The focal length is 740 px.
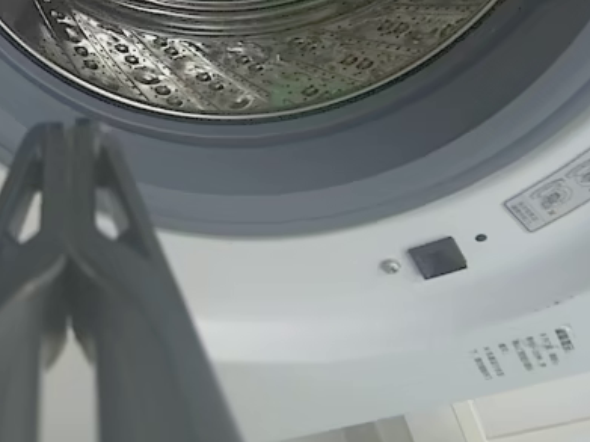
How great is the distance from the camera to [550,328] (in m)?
0.43

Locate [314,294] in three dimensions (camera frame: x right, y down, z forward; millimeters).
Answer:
(9, 40, 441)

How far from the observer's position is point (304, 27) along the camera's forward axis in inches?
28.77

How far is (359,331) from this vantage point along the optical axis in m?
0.45

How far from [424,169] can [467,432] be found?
1965mm

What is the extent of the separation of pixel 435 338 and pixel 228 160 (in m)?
0.14

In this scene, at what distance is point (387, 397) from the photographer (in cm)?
47.5

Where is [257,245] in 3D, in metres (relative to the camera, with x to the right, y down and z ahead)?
(-0.021, 0.013, 0.417)

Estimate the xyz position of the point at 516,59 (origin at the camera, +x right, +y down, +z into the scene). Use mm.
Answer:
(98, -75, 370)

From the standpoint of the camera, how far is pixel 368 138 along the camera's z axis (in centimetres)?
40.9

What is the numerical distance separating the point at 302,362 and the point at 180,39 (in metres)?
0.39

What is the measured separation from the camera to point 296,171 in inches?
15.97

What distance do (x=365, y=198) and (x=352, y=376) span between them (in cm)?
11.8

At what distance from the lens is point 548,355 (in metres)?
0.45

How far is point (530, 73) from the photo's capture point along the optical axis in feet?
1.18

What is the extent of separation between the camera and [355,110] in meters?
0.43
